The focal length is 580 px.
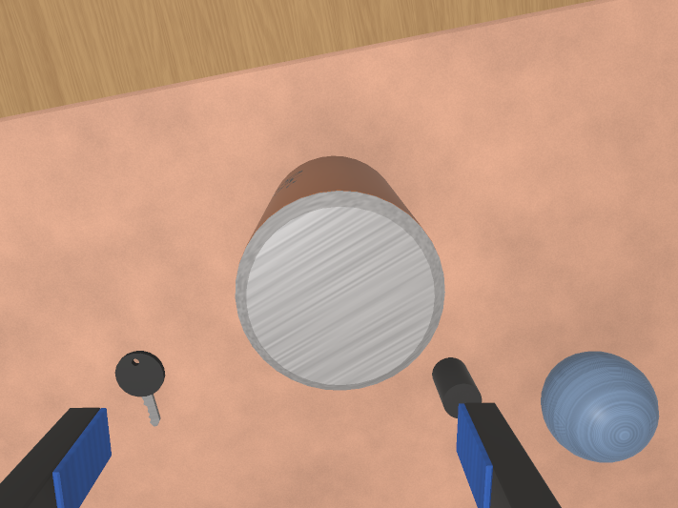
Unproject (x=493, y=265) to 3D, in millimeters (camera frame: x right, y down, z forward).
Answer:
(81, 6, 304)

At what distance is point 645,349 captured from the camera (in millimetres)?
319

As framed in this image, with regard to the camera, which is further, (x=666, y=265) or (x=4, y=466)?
(x=4, y=466)

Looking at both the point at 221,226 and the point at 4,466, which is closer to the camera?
the point at 221,226

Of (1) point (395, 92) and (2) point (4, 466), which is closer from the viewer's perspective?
(1) point (395, 92)

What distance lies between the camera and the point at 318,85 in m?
0.279

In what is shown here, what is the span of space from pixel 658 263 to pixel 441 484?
17.2 centimetres

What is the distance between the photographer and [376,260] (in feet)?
0.575

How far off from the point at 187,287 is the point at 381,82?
14.4 cm

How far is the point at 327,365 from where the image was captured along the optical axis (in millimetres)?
184

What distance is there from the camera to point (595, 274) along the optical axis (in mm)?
307

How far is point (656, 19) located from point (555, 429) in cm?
20.4

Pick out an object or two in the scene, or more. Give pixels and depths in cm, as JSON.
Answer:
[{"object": "key", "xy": [142, 379], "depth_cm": 31.2}, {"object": "cap", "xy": [454, 385], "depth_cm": 28.8}, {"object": "ball", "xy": [600, 407], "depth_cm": 27.1}, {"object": "can", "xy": [339, 278], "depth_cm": 17.6}]

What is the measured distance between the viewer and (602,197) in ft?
0.973

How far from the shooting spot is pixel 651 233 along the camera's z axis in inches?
11.89

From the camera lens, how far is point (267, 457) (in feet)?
1.084

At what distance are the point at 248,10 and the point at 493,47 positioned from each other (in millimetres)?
690

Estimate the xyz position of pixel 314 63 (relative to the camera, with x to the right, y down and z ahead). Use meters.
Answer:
(-0.012, -0.091, 0.276)
